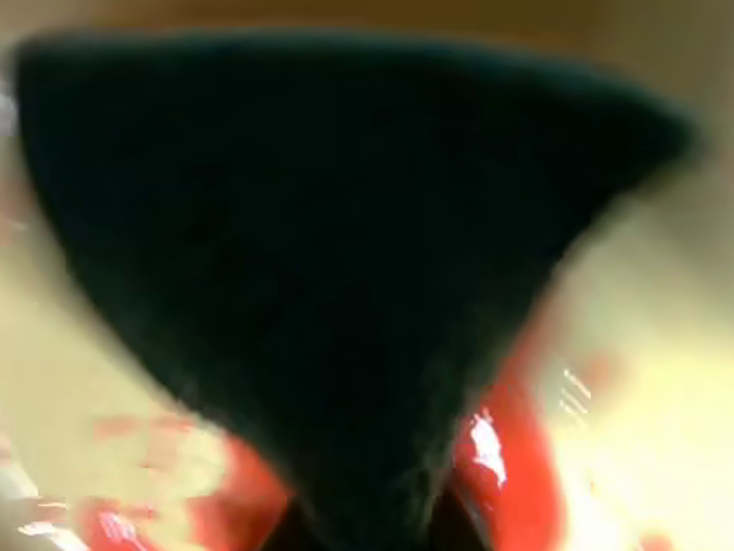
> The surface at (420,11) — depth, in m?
0.073 m
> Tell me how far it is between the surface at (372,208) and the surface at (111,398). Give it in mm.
56 mm
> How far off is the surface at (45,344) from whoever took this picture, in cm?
9.2 cm
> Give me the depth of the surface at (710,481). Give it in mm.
105 mm
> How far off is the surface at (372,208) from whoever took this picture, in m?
0.079 m
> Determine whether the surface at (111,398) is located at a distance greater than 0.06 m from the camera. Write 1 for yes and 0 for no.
1
